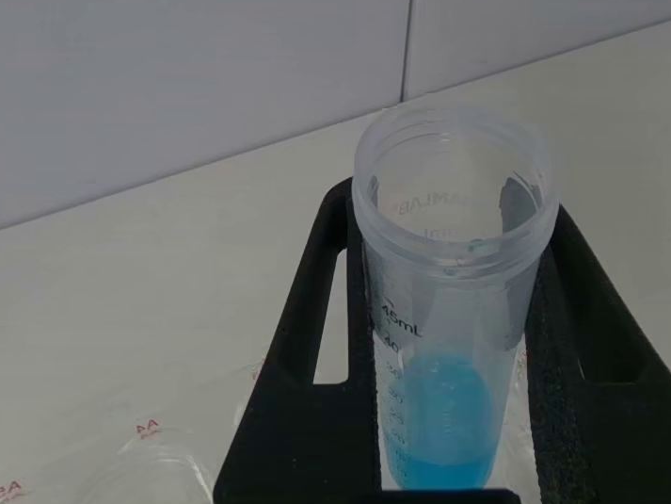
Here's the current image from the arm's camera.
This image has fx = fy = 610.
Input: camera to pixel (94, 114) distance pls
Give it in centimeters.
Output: Approx. 31 cm
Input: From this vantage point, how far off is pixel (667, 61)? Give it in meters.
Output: Approx. 0.44 m
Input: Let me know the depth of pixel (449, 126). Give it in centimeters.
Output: Approx. 11 cm
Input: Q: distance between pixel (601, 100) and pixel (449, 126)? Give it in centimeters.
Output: Approx. 34 cm
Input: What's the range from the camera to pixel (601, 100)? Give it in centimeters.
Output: Approx. 40 cm
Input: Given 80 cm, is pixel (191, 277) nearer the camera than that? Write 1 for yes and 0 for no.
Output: 1
